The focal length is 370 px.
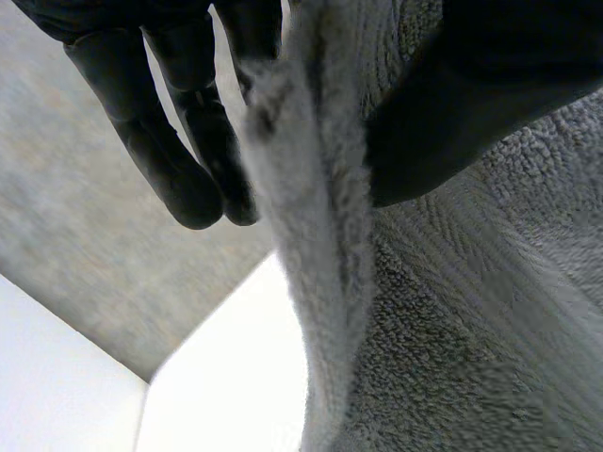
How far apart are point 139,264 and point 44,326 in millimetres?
167

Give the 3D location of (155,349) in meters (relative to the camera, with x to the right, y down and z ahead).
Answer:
(-0.272, 0.224, 0.683)

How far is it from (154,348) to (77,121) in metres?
0.419

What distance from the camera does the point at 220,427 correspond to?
0.426 m

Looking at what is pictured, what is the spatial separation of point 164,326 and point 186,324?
0.039 meters

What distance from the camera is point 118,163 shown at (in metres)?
0.626

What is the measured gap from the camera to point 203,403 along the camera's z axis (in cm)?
48.2

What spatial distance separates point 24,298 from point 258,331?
38.7 cm

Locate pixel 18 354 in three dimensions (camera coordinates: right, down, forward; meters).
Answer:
(-0.377, 0.167, 0.486)

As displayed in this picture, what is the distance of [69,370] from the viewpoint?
21.15 inches

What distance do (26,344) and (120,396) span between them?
6.22 inches

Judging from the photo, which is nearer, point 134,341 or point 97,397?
point 97,397

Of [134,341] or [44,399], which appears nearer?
[44,399]

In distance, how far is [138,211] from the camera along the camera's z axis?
2.117 feet

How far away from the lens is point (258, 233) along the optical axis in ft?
2.339

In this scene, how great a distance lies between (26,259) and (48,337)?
14.1 cm

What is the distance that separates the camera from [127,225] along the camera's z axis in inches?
25.29

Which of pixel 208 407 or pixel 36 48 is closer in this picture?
pixel 208 407

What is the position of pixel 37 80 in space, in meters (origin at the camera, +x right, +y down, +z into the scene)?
(-0.418, -0.235, 0.578)

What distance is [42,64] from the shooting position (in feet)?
1.895

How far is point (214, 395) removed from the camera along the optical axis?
1.575 ft
